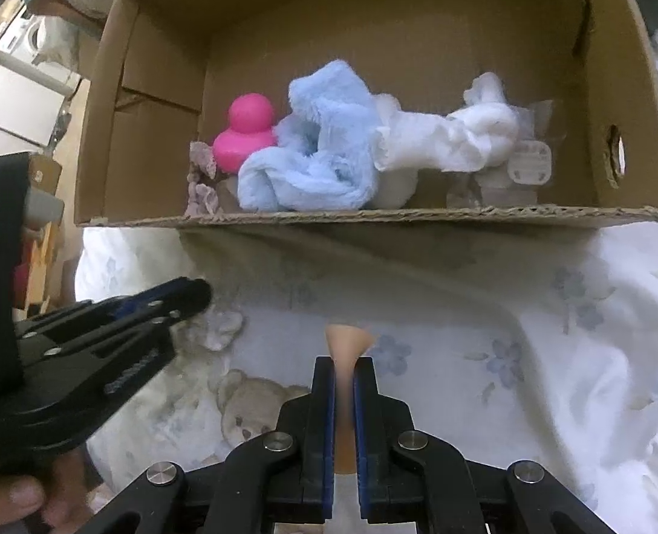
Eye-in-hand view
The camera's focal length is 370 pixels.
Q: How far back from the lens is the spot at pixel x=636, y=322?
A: Somewhere near 118 mm.
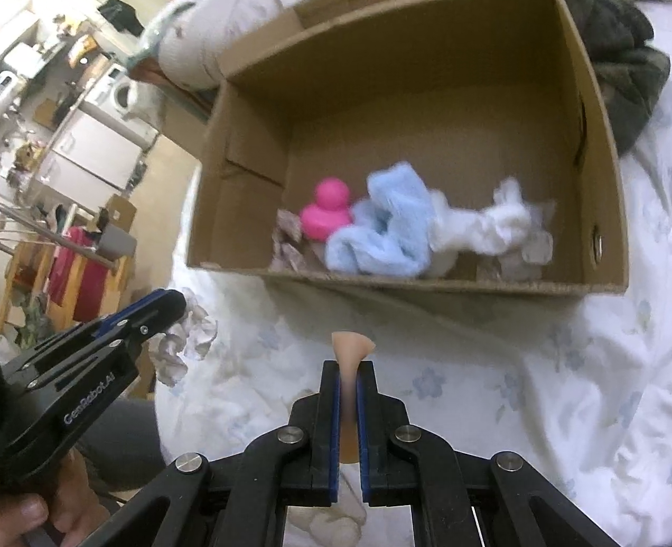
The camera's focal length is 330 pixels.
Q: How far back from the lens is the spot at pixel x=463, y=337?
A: Somewhere near 202 mm.
